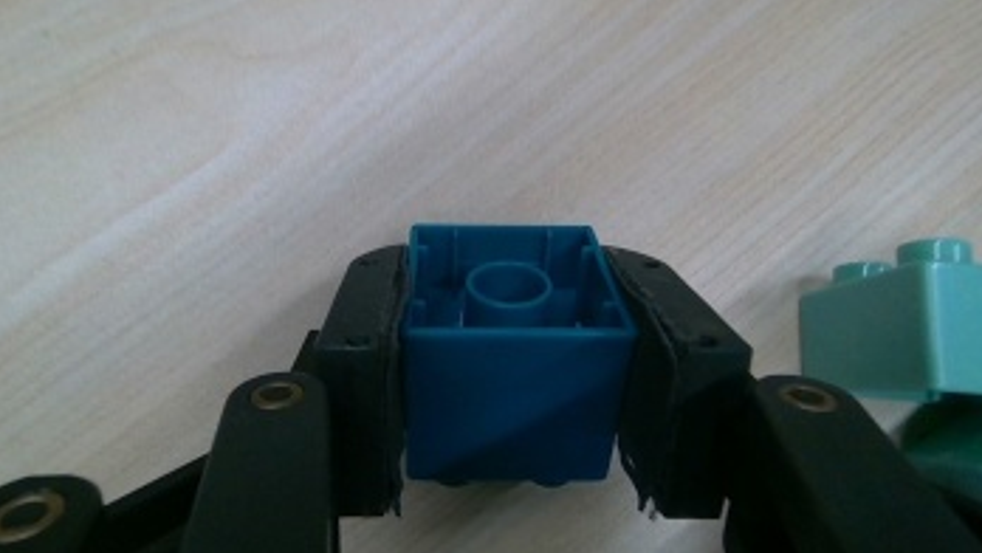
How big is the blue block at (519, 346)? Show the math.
Actual span ≈ 3.7 cm
Edge pixels: (519, 227), (519, 478)
Apparent span = 478 - 227 = 251 px
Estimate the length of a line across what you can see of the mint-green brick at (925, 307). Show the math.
Actual span ≈ 2.4 cm
Edge pixels: (925, 241), (925, 399)
Apparent span = 399 - 241 = 158 px
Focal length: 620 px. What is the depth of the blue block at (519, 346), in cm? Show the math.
Depth = focal length * actual span / apparent span = 620 * 3.7 / 251 = 9.1 cm
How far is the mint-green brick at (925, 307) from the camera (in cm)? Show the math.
Depth = focal length * actual span / apparent span = 620 * 2.4 / 158 = 9.4 cm
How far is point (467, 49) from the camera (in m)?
0.129
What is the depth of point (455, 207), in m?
0.122
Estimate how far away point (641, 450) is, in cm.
8.0
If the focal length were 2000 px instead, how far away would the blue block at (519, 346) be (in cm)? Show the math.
Depth = focal length * actual span / apparent span = 2000 * 3.7 / 251 = 29.5 cm
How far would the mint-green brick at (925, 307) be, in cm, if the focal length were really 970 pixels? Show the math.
Depth = focal length * actual span / apparent span = 970 * 2.4 / 158 = 14.7 cm
